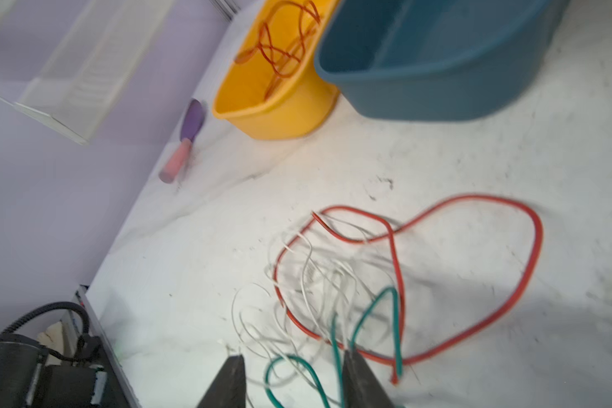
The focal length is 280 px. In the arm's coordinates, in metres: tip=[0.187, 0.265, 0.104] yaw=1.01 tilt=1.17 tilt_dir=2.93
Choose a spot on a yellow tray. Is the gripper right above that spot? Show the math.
Yellow tray: pixel (297, 108)
Where the gripper would land: (401, 381)
Error right in the picture ≈ -0.040 m
Error up in the picture ≈ 0.218 m
Picture right, in the arm's axes = (cos(yaw), sin(yaw)) = (cos(1.01), sin(1.01)) = (0.532, 0.847)
Picture up, in the arm's axes = (-sin(yaw), cos(yaw)) = (-0.847, 0.532)
Move = error right · picture right + error up · picture up = -0.040 · (0.532, 0.847) + 0.218 · (-0.847, 0.532) = (-0.206, 0.082) m
Target = tip + move = (0.187, 0.265) + (-0.206, 0.082) = (-0.019, 0.347) m
Length of the move = √((-0.206)² + 0.082²) = 0.222 m
Lined up (within 0.02 m)? 0.222 ≥ 0.02, so no
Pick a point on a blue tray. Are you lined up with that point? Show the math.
Blue tray: pixel (433, 44)
Where the gripper would land: (401, 381)
Error right in the picture ≈ 0.083 m
Error up in the picture ≈ 0.242 m
Picture right, in the arm's axes = (cos(yaw), sin(yaw)) = (cos(1.01), sin(1.01)) = (0.532, 0.847)
Picture up, in the arm's axes = (-sin(yaw), cos(yaw)) = (-0.847, 0.532)
Move = error right · picture right + error up · picture up = 0.083 · (0.532, 0.847) + 0.242 · (-0.847, 0.532) = (-0.161, 0.199) m
Target = tip + move = (0.187, 0.265) + (-0.161, 0.199) = (0.026, 0.464) m
Length of the move = √((-0.161)² + 0.199²) = 0.256 m
Lined up (within 0.02 m)? 0.256 ≥ 0.02, so no
